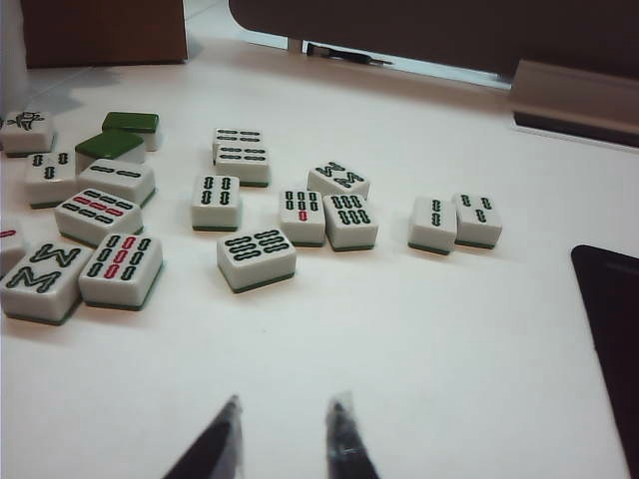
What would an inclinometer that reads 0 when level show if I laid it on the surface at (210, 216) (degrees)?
85 degrees.
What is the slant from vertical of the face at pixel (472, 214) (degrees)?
89 degrees.
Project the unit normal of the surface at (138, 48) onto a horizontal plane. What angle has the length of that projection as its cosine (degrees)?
6 degrees.
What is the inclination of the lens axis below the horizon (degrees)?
37 degrees.
